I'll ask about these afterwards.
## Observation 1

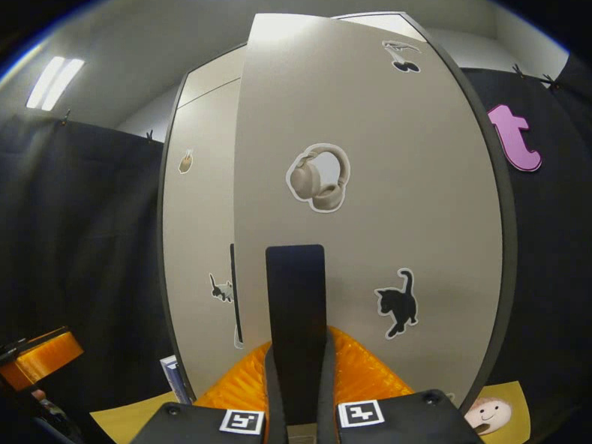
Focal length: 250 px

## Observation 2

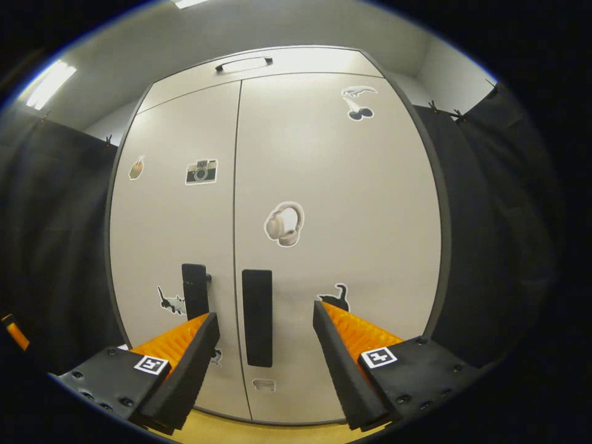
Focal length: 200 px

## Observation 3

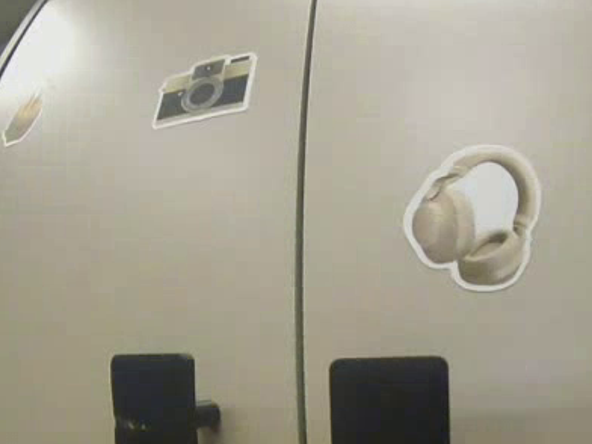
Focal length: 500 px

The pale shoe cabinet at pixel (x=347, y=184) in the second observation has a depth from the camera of 21.2 cm.
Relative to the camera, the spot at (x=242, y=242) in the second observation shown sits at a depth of 21.1 cm.
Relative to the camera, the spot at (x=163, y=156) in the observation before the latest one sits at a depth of 23.6 cm.
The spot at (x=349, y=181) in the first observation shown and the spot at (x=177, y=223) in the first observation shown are 33.3 cm apart.
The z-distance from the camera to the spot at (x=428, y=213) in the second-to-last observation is 20.1 cm.
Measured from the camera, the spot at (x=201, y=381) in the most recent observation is 16.1 cm away.
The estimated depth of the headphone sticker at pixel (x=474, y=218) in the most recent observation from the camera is 14.6 cm.
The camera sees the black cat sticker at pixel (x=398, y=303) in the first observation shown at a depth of 14.7 cm.
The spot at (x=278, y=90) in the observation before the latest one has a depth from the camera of 24.0 cm.
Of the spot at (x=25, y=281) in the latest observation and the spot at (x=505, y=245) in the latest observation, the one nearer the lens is the spot at (x=505, y=245) in the latest observation.
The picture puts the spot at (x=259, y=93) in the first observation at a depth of 18.3 cm.
